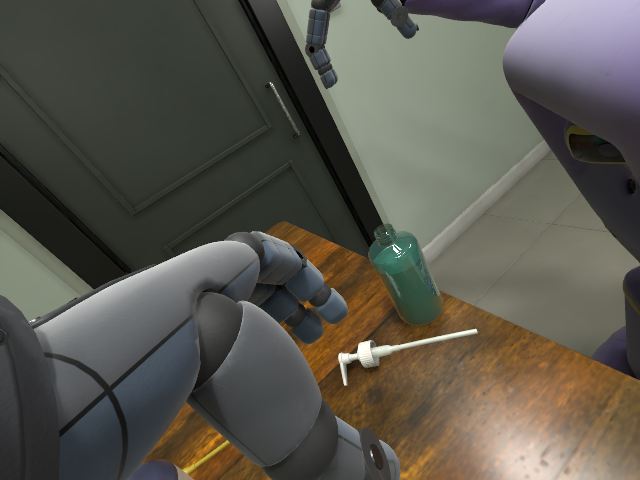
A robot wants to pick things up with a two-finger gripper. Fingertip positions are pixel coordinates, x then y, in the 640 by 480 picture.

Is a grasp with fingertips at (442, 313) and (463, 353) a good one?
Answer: No

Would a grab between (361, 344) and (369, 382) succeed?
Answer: Yes

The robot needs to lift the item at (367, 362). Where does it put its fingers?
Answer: [[377, 376], [381, 343]]

